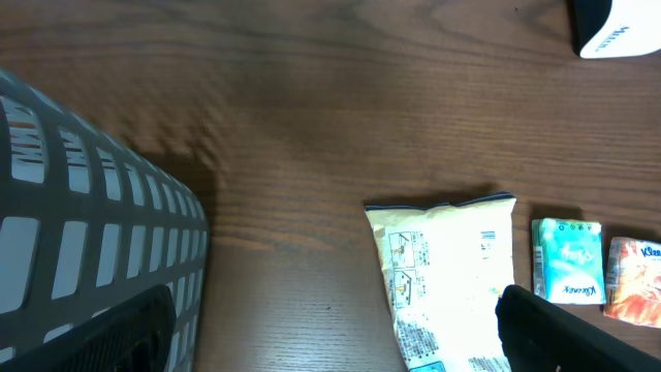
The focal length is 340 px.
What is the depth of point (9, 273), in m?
0.10
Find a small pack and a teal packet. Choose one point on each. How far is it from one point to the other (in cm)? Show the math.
Small pack: pixel (634, 256), depth ≈ 29.4 cm
Teal packet: pixel (568, 269), depth ≈ 29.1 cm
Offset in the image plane ≈ 6.2 cm
Depth offset = 29.4 − 29.1 = 0.3 cm
Distance = √(offset in the image plane² + depth offset²) = √(6.2² + 0.3²) = 6.2 cm
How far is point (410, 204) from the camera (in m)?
0.33
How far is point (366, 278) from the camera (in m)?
0.32
